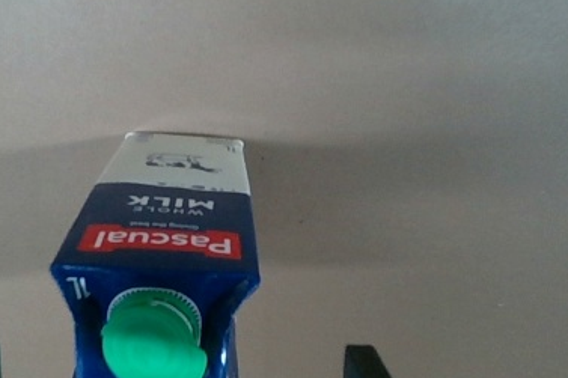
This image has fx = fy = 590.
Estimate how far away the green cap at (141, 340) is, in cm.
18.2
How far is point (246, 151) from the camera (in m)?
0.378
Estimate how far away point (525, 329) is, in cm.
41.0
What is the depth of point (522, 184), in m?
0.382
